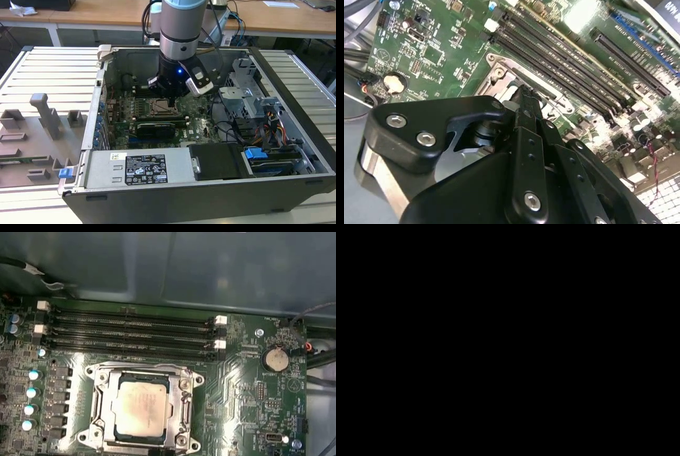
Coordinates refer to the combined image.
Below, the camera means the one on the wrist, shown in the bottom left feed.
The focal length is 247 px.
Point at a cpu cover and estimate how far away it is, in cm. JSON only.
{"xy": [183, 404], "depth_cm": 20.4}
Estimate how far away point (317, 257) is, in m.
0.134
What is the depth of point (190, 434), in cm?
20.6
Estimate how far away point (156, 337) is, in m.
0.215
